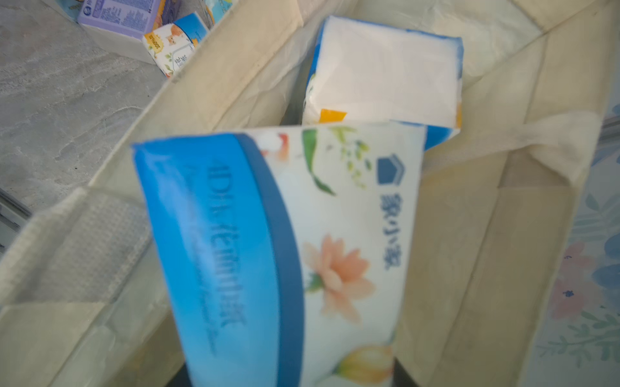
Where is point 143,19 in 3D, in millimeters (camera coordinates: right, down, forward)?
(-230, -246, 327)

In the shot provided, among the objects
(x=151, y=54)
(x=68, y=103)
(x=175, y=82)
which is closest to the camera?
(x=175, y=82)

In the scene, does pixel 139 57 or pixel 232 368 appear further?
pixel 139 57

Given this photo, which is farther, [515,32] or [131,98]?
[131,98]

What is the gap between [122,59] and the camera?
36.8cm

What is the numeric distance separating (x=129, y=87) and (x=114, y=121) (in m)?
0.061

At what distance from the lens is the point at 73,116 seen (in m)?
0.343

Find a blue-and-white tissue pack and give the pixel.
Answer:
[285,251]

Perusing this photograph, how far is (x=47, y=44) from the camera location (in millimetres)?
352

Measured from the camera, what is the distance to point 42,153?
32.9 cm

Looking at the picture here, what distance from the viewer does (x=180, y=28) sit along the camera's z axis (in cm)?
32.2

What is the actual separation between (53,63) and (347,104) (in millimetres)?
505

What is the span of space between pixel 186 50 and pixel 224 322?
38.1 centimetres

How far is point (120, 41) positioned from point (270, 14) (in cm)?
37.6

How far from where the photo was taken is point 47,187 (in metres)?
0.323

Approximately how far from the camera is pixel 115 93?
1.174 ft

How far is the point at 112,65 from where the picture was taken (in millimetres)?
363

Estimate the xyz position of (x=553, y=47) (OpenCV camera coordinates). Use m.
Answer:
(0.139, -0.074, 0.117)
